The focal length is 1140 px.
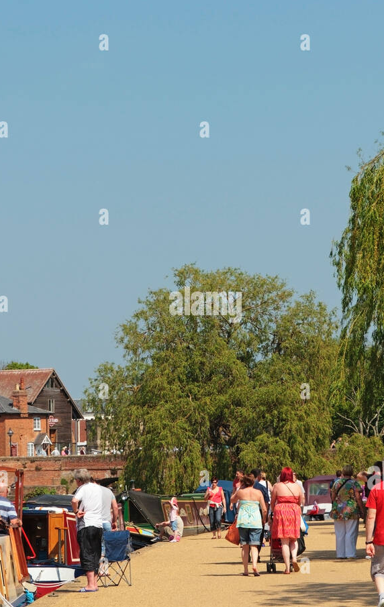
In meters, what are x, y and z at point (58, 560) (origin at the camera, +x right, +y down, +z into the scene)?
(-2.89, 5.54, 24.51)

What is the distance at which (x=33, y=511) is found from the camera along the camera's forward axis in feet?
82.5

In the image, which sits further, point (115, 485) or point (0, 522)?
point (115, 485)

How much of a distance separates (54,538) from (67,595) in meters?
8.61

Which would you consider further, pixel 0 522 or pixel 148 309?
pixel 148 309

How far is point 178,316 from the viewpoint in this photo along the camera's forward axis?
4883cm

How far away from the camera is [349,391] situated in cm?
2716

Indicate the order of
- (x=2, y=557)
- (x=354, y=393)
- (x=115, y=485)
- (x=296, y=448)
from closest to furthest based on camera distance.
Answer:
(x=2, y=557) → (x=354, y=393) → (x=296, y=448) → (x=115, y=485)

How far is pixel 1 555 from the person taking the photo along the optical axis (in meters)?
18.5

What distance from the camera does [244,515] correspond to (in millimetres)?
18230

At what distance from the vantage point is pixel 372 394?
22371 mm

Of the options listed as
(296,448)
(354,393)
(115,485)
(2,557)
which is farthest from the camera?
(115,485)

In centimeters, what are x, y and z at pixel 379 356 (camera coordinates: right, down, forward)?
(361, 102, 2191)

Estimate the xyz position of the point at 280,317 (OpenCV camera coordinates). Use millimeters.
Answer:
(3871, 614, 49679)

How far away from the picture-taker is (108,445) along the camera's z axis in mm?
49765

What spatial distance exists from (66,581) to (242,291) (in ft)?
94.4

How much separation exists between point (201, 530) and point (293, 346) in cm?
1324

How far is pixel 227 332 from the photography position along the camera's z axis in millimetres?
49751

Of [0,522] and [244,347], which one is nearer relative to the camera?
[0,522]

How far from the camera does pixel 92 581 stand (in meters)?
16.7

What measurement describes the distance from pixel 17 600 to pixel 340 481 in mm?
6322

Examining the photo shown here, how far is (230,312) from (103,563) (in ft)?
104

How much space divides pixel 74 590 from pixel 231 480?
3139 cm
